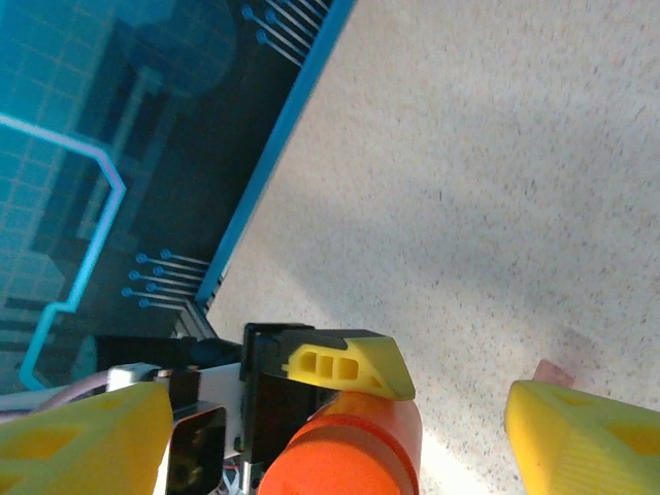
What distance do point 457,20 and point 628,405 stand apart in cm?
56.0

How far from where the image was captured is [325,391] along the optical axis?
9.17 inches

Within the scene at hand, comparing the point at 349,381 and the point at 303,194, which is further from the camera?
the point at 303,194

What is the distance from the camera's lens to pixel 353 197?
0.57 meters

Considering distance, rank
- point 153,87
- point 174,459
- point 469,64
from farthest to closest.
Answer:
point 153,87 → point 469,64 → point 174,459

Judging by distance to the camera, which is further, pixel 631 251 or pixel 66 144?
pixel 66 144

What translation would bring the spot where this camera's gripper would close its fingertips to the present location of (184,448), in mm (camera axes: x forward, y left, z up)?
(85, 67, -53)

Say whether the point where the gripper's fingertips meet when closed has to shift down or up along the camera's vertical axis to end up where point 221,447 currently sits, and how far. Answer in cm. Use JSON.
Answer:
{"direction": "down", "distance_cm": 6.4}

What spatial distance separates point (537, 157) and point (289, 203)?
15.27 inches

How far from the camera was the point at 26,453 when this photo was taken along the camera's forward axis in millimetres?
70

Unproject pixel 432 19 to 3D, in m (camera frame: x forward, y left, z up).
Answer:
(0.547, -0.138, 0.318)

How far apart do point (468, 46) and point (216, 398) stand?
1.609 ft

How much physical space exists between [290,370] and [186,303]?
681mm

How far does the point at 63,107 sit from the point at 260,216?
0.33 metres

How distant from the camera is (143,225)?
0.71 metres

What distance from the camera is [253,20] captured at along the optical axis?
67.2cm

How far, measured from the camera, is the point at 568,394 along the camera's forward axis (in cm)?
8.1

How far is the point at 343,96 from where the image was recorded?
0.64 meters

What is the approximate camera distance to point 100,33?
56.1 cm

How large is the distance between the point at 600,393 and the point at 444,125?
0.33m

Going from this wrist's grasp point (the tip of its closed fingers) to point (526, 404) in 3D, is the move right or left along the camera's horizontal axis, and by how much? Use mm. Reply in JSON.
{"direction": "right", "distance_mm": 40}

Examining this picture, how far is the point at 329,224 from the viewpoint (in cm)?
59.4

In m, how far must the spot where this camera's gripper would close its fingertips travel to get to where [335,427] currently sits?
0.05

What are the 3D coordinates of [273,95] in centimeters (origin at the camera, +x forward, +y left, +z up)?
(75.1, 10.8, 29.1)

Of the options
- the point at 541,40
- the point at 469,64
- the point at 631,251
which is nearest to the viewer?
the point at 631,251

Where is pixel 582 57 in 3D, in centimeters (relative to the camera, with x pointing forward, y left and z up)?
(39.7, -24.9, 19.3)
